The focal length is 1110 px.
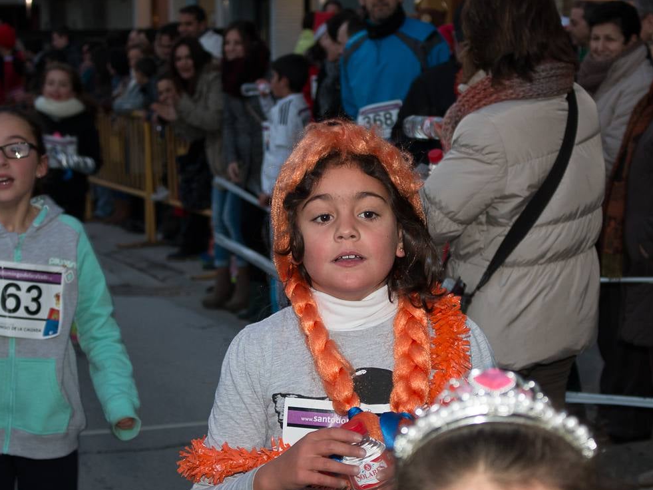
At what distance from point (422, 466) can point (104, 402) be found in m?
2.23

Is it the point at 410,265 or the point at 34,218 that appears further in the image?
the point at 34,218

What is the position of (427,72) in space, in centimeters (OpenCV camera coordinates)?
(51, -87, 563)

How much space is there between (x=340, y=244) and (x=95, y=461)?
385 centimetres

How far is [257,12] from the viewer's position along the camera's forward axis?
71.9 feet

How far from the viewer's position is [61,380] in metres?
3.54

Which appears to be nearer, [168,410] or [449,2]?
[168,410]

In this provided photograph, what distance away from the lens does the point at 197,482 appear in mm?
2383

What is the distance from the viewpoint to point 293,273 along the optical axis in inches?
98.1

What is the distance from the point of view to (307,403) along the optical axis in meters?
2.32

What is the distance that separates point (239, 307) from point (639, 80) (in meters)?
4.14

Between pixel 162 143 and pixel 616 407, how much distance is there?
7.04m

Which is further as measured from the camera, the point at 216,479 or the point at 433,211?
the point at 433,211

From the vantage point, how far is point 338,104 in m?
7.26

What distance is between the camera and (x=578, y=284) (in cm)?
401

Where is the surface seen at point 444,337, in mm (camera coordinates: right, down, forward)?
(259, 203, 2426)

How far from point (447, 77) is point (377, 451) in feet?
12.4

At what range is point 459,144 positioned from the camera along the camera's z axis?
3857 mm

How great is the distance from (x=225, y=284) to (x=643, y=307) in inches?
184

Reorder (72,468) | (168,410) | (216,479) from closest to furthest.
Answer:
(216,479), (72,468), (168,410)

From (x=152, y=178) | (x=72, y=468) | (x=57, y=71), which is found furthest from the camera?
(x=152, y=178)

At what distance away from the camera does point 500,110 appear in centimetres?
386

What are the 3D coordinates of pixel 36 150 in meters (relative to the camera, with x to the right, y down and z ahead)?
(-0.99, -0.32, 3.83)
